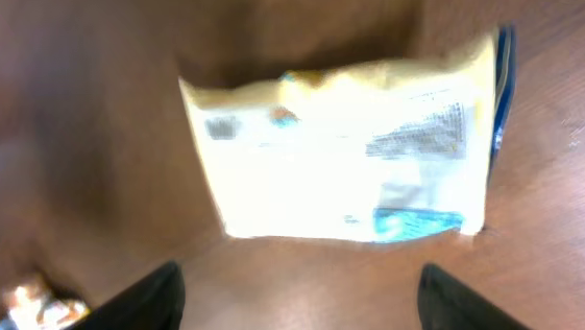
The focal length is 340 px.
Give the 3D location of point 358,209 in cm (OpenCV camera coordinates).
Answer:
(4.5, 3.0, 23.2)

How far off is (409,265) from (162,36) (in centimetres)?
27.9

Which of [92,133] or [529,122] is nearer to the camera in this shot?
[529,122]

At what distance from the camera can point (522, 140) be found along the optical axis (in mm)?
209

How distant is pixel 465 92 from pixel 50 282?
585 mm

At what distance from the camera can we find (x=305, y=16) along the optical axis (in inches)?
9.30

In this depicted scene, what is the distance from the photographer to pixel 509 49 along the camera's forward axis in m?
0.195

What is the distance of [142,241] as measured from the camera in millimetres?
386

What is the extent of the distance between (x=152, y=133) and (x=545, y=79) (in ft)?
1.031

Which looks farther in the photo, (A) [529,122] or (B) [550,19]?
(A) [529,122]

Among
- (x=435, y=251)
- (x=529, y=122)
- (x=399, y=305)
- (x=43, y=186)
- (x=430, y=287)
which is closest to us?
(x=430, y=287)

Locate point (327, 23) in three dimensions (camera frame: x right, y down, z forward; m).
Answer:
(0.025, -0.099, 0.232)

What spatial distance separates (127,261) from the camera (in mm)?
409

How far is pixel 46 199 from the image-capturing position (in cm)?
43.4

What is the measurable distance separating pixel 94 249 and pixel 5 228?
18.1cm

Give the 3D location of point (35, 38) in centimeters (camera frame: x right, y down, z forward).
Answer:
(-26.3, -13.0, 34.6)

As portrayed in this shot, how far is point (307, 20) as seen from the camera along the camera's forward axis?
0.237 m

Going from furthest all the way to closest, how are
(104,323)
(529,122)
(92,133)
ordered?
(92,133) > (529,122) > (104,323)

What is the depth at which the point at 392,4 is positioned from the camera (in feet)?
0.698

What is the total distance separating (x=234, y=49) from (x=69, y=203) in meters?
0.304

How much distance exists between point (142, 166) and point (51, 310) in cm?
27.7

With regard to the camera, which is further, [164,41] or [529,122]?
[164,41]

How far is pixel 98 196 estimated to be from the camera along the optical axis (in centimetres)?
39.1
